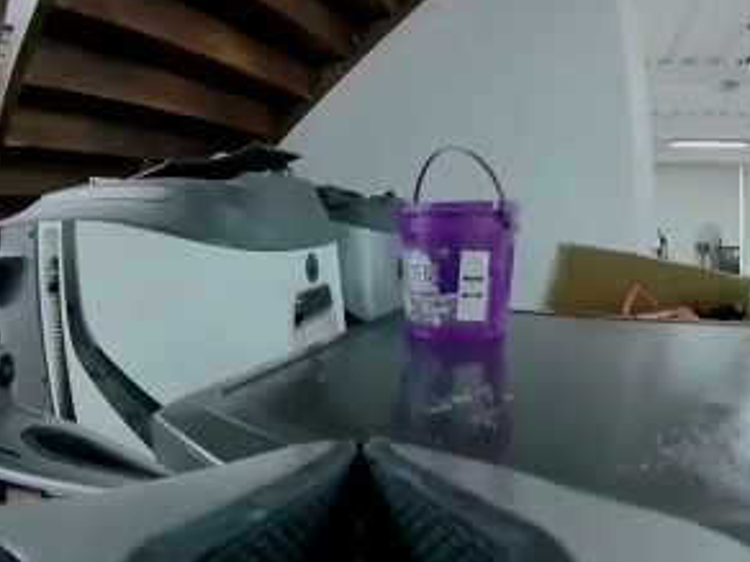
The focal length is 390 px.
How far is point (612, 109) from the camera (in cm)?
127.2
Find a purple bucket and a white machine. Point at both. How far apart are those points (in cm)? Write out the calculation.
Purple bucket: pixel (458, 247), depth ≈ 44.5 cm
White machine: pixel (132, 293), depth ≈ 48.5 cm
Difference across the image ≈ 43.8 cm
Depth difference = 48.5 − 44.5 = 4.0 cm
Total distance = √(difference across the image² + depth difference²) = √(43.8² + 4.0²) = 44.0 cm
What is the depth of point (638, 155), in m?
1.260
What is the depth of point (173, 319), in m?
0.491
